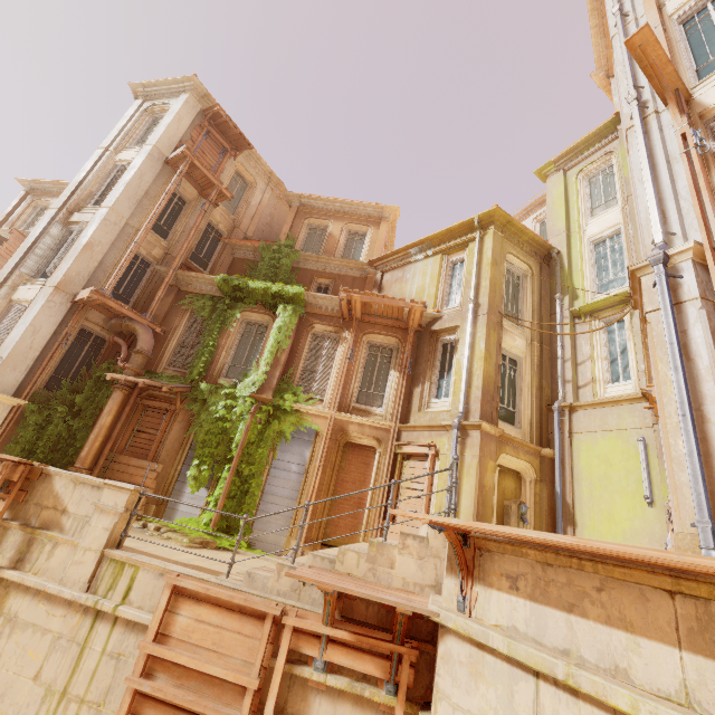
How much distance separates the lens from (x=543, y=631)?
3.51 meters

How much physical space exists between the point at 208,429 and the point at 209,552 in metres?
4.27

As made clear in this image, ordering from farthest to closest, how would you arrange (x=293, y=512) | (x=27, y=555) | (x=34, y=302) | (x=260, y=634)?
(x=34, y=302), (x=293, y=512), (x=27, y=555), (x=260, y=634)

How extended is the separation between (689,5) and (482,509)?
12.8 meters

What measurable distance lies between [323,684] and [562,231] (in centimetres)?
1661

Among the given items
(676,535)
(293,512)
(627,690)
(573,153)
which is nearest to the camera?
(627,690)

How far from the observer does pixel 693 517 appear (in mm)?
4336

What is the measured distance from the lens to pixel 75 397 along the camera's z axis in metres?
12.5

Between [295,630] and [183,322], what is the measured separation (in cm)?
1246

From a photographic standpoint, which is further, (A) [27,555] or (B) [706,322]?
(A) [27,555]

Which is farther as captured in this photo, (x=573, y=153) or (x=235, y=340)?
(x=573, y=153)

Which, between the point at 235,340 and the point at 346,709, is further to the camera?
the point at 235,340

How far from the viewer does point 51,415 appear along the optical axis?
1191 cm

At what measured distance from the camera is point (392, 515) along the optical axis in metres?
11.1

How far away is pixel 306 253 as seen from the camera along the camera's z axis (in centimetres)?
1809

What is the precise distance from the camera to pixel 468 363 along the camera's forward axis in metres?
11.5

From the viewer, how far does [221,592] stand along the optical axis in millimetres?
5477

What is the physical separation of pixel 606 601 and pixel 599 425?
9011 mm

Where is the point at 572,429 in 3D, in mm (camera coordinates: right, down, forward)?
(6800, 2279, 11305)

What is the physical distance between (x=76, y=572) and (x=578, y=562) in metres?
7.57

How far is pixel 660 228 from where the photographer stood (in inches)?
236

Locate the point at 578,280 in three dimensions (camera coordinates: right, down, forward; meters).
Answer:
(8.41, -2.92, 13.62)

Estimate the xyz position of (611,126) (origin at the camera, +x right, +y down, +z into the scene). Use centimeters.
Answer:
(1056, -959, 1486)
